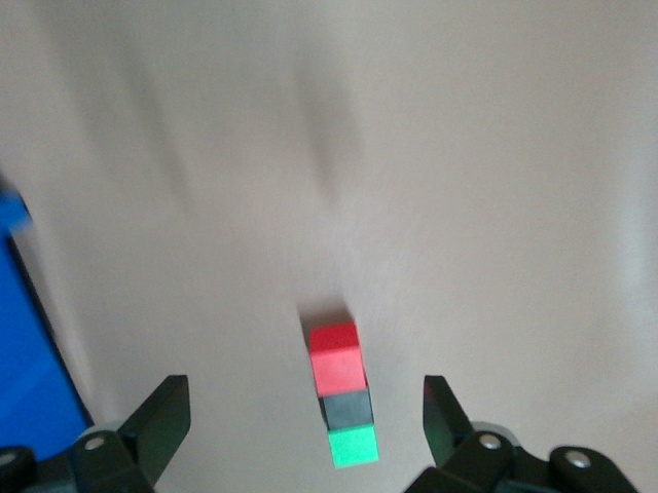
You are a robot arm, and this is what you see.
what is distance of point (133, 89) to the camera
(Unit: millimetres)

245 millimetres

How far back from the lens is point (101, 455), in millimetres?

99 millimetres

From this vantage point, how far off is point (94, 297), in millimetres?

288 millimetres

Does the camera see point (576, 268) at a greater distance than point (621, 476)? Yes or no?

Yes

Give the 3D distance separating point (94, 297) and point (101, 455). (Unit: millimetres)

223 millimetres

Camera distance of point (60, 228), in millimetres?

270 millimetres

